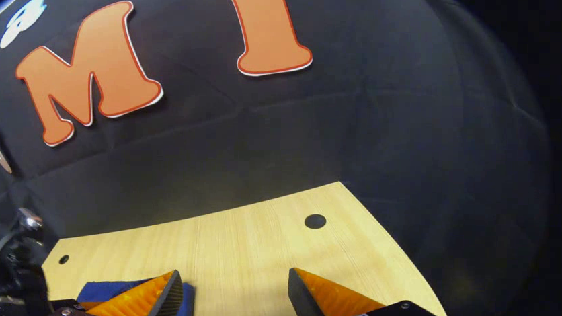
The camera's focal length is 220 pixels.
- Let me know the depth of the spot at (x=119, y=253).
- about 41.4 cm
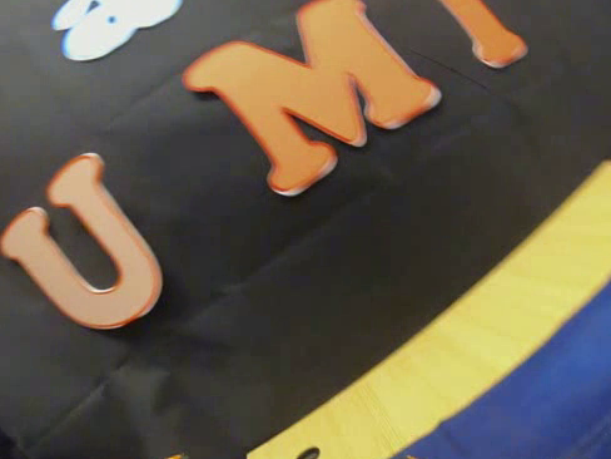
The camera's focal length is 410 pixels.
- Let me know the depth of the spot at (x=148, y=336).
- about 66.5 cm
